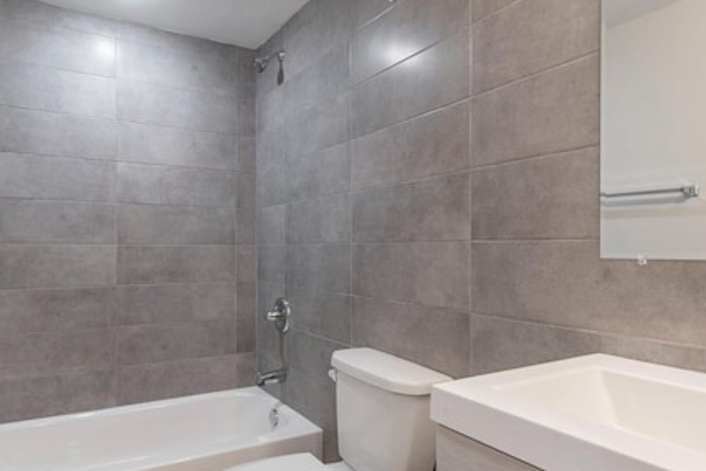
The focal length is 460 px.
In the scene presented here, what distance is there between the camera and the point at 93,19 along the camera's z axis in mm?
2384

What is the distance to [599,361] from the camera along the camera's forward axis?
3.39ft

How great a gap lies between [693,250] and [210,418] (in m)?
2.41

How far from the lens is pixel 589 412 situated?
955 millimetres

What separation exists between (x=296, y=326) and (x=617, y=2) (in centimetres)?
184

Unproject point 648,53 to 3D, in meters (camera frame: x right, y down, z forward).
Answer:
(0.66, -0.40, 1.07)

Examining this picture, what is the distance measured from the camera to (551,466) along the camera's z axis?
65cm

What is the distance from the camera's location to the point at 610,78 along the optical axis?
1107 mm

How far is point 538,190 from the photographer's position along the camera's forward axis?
1.24 meters

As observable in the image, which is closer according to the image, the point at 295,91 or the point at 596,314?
the point at 596,314

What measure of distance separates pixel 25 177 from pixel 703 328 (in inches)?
106

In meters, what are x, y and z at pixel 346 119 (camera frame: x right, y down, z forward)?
(-0.04, -0.50, 2.01)

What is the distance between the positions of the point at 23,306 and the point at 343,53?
6.44ft

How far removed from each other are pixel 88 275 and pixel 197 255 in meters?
0.58

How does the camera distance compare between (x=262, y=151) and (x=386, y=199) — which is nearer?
(x=386, y=199)

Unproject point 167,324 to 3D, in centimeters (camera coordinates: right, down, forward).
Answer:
(-106, 51, 252)

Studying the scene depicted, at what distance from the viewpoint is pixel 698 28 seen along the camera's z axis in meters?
1.01

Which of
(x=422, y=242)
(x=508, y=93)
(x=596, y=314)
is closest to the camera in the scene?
(x=596, y=314)

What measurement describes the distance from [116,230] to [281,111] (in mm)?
1103

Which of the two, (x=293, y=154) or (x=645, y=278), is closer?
(x=645, y=278)

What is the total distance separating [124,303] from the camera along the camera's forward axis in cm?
241

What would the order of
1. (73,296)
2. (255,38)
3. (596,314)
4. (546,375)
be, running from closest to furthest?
(546,375) < (596,314) < (73,296) < (255,38)

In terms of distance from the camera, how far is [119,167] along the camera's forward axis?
7.92ft
